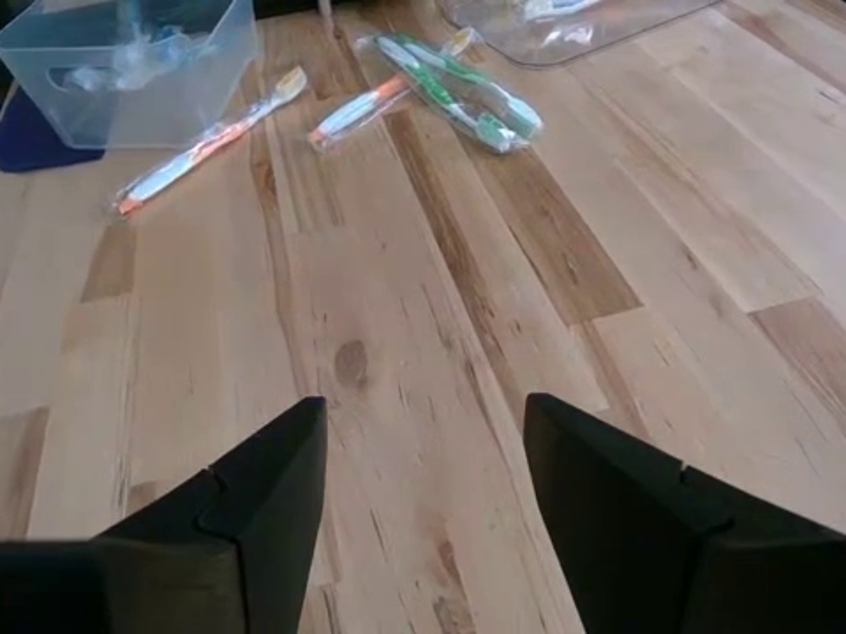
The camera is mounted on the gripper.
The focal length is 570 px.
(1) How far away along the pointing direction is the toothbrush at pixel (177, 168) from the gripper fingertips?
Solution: about 31.9 centimetres
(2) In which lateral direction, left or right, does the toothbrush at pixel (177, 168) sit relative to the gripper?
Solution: left
